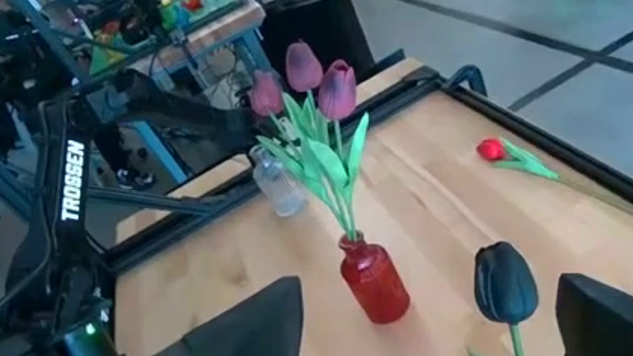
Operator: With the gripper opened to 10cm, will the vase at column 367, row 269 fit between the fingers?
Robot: Yes.
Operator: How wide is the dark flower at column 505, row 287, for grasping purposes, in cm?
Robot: 3.2
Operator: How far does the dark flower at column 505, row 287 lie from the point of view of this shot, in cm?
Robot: 26.0
